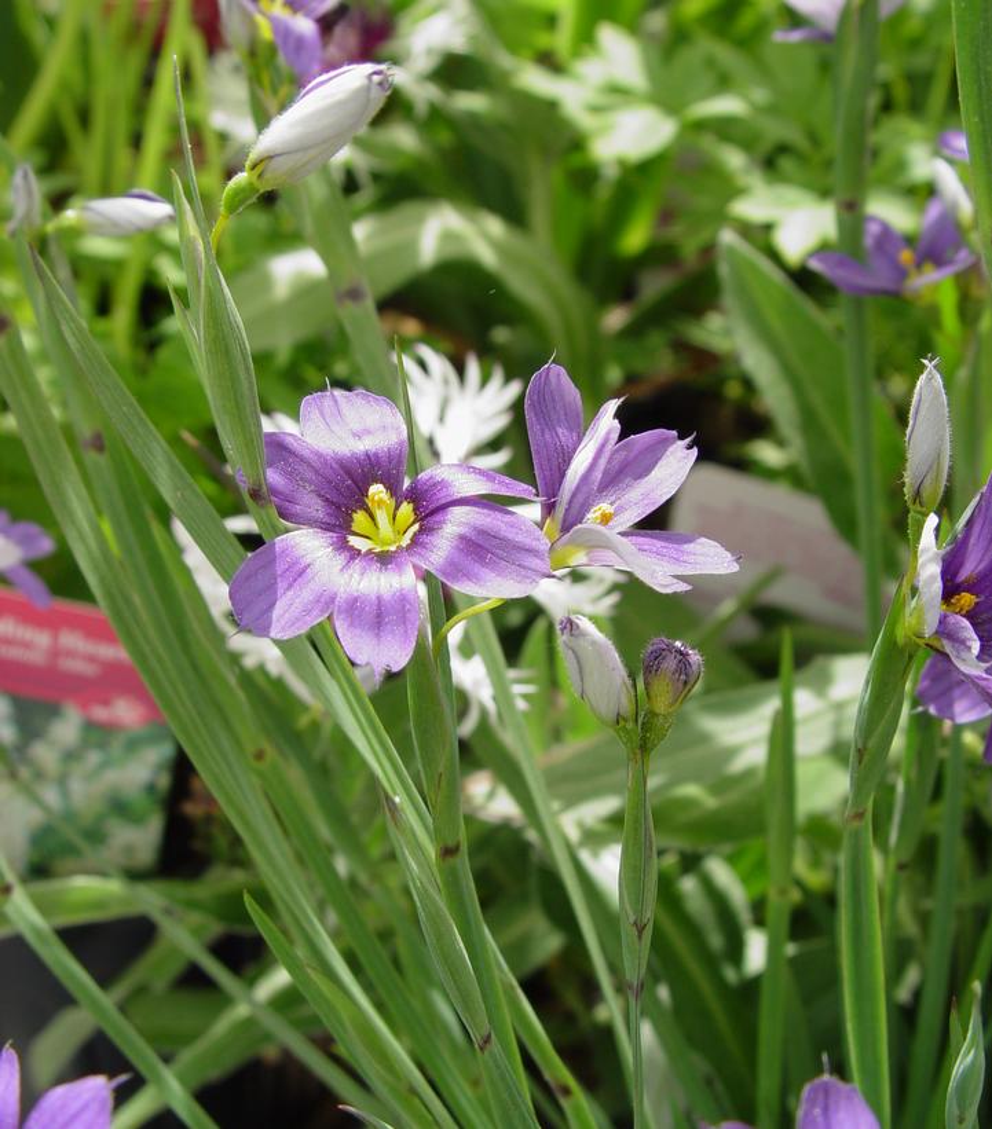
Q1. open gripper how much for the flower bud at [928, 443]? I need it in meters. Return JSON.
A1. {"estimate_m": 0.004}

Q2. How wide must the gripper open to fit around the purple flower at [376, 534]? I need it in meters. Return JSON.
A2. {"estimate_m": 0.024}

Q3. Looking at this picture, how long is the flower bud at [928, 443]? I need it in meters. Return JSON.
A3. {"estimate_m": 0.013}

Q4. how long the flower petal at [552, 428] is? I need it in meters. Return JSON.
A4. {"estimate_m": 0.013}

Q5. Depth to the flower petal at [552, 428], please. I need it in meters. Return JSON.
A5. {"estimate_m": 0.190}

Q6. Estimate how far from the lens the flower bud at [928, 443] is. I need it in meters. Return JSON.
A6. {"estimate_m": 0.183}

Q7. i need the depth for the purple flower at [376, 534]
I need it in meters. Return JSON.
A7. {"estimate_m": 0.191}

Q8. Estimate, in the real 3D scene, the distance from the flower bud at [928, 443] to the yellow flower center at [383, 523]. I need it in meters. Return JSON.
A8. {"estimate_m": 0.047}

